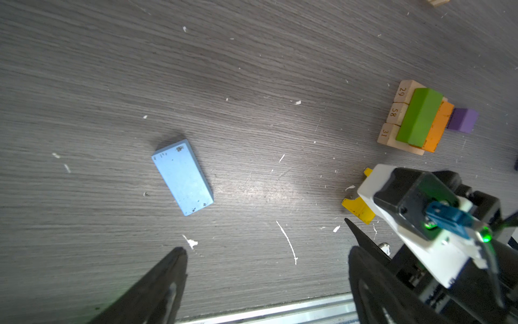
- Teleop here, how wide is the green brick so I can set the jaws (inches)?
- 1.3 inches
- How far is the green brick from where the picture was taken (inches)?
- 8.0 inches
